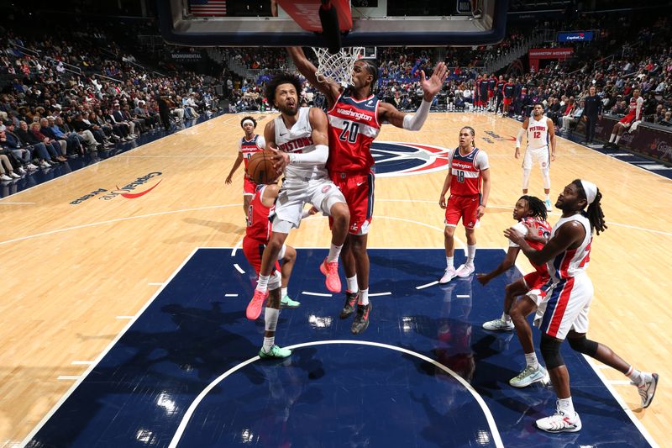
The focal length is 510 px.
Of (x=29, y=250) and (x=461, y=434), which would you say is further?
(x=29, y=250)

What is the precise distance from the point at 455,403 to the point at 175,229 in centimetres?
612

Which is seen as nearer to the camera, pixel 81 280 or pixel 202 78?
pixel 81 280

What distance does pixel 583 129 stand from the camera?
19.2 metres

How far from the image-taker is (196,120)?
25.8 metres

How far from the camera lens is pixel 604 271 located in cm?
693

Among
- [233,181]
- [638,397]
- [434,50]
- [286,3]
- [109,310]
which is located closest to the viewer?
[286,3]

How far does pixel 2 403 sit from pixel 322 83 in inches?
151

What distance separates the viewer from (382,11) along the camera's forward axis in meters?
3.78

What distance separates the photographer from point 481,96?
28844mm

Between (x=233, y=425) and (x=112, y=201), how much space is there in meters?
7.97

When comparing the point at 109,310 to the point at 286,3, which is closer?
the point at 286,3

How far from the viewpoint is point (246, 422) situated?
13.2 feet

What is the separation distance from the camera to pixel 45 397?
4367mm

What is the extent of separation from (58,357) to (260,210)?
7.91 feet

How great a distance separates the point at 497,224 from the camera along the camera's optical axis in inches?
354

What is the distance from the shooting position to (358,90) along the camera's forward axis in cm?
434

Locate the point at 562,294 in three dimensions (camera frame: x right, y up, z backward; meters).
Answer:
(1.71, -0.53, -3.86)

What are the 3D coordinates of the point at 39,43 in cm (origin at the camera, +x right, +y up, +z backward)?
(-1447, 883, -2506)

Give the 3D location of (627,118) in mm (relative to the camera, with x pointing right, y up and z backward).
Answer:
(9100, 3300, -15984)

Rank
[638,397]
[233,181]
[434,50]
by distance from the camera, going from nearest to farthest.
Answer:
1. [638,397]
2. [233,181]
3. [434,50]

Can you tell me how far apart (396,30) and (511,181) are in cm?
921

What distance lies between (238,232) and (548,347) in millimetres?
5888
